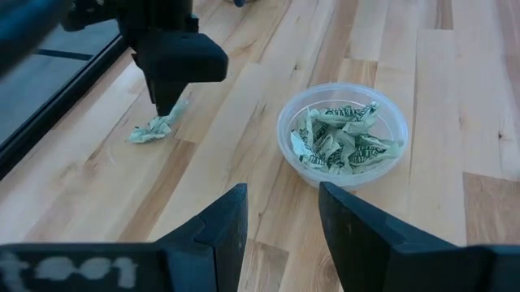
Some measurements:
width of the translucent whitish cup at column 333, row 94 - 4 in
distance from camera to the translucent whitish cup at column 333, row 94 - 10 in
